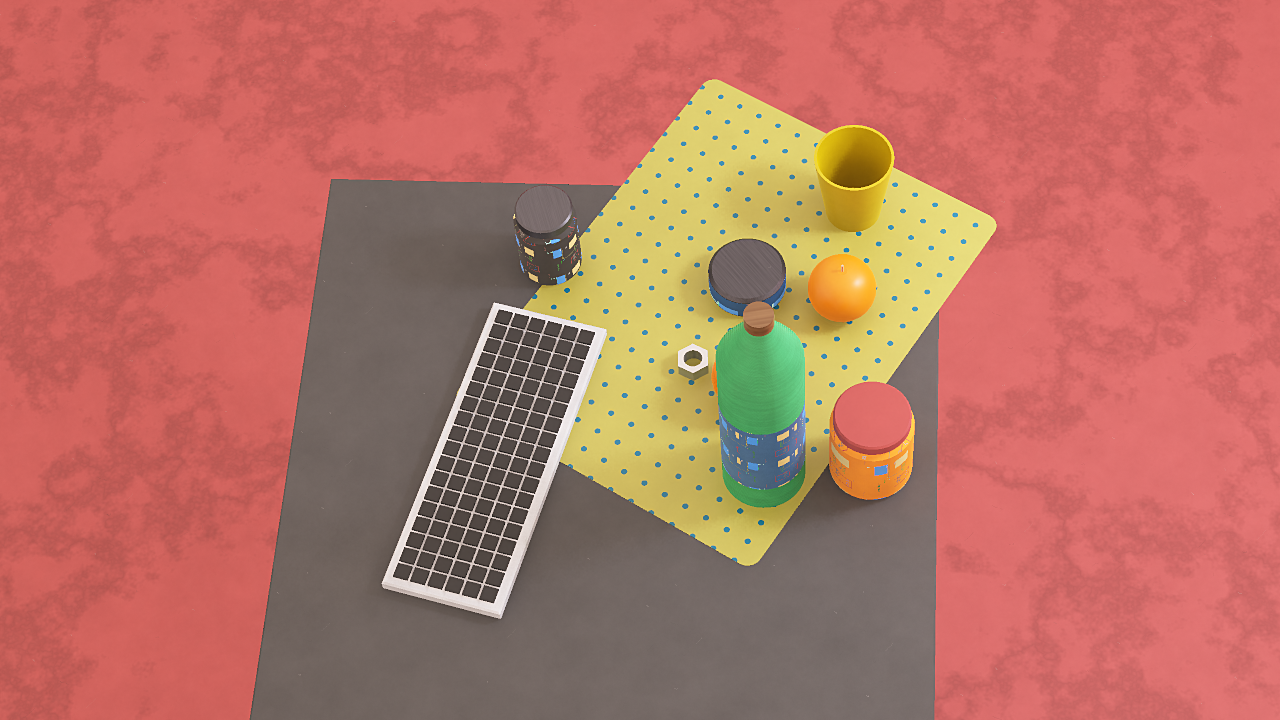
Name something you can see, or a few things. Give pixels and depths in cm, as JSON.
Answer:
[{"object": "keyboard", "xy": [495, 461], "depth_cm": 289.6}, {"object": "can", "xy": [746, 275], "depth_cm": 297.8}]

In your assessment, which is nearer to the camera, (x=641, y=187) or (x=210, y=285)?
(x=641, y=187)

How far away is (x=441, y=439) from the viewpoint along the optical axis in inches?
114.83

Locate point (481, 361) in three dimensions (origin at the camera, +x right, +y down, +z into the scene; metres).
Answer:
(-0.172, 0.002, 2.961)

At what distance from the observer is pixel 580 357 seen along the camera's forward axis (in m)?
2.957

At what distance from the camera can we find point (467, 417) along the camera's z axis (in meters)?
2.926

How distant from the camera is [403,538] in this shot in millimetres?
2857

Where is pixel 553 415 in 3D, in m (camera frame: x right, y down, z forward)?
(-0.092, 0.059, 2.923)

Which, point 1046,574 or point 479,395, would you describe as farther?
point 1046,574

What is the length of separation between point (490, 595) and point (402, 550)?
110 millimetres

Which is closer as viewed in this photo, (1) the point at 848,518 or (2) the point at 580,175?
(1) the point at 848,518

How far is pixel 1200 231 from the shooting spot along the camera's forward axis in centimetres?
406.8

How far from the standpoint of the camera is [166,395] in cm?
401.9

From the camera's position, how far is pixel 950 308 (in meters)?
4.022

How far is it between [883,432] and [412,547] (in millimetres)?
505

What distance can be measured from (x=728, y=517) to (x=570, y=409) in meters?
0.211

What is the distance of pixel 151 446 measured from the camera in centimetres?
397.5

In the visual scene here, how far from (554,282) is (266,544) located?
102.9 cm
